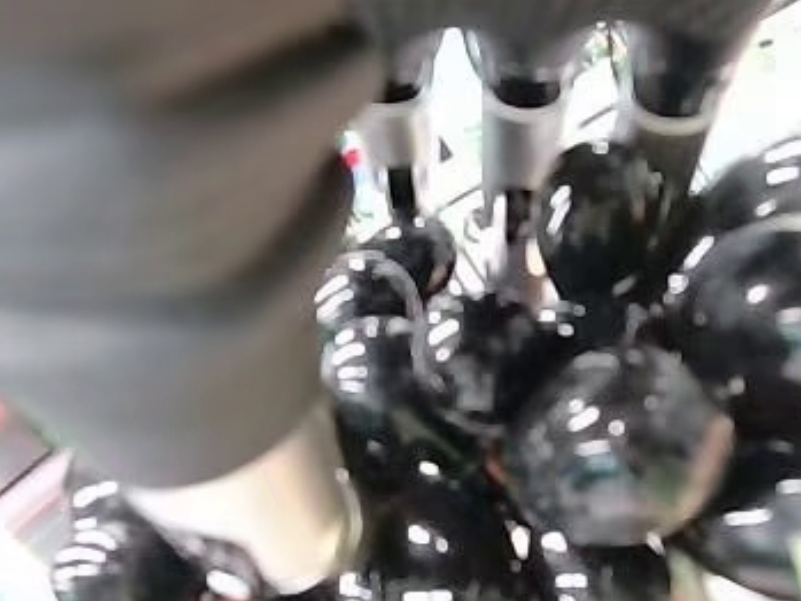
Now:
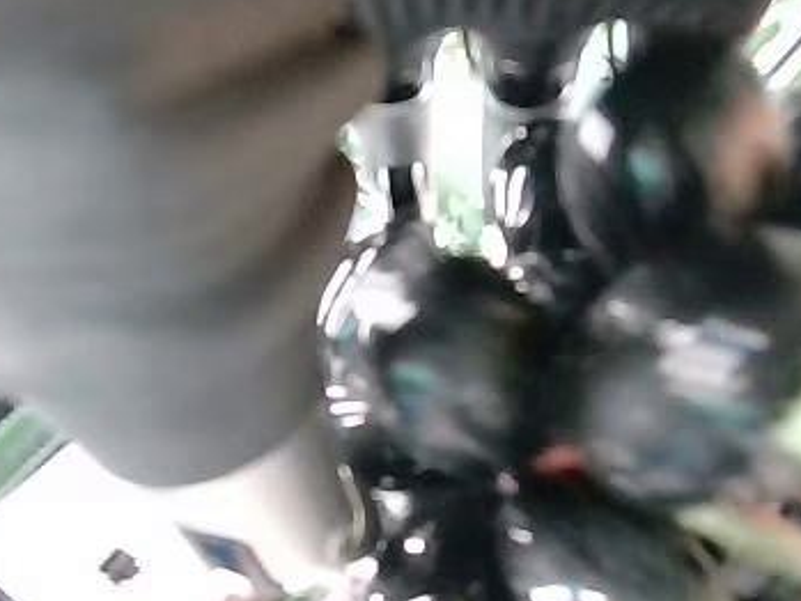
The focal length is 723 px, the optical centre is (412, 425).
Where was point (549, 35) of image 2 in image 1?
on the gripper
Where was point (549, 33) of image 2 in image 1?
on the gripper
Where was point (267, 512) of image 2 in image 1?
on the gripper
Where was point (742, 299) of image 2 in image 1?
moved
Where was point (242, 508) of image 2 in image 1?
on the gripper
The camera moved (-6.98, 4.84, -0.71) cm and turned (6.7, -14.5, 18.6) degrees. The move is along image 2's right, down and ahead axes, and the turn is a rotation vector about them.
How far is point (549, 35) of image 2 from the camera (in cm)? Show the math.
In image 1: it moves with the camera, so can't triangulate
Depth ≈ 7.4 cm
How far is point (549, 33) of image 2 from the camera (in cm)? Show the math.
In image 1: it moves with the camera, so can't triangulate
Depth ≈ 7.4 cm
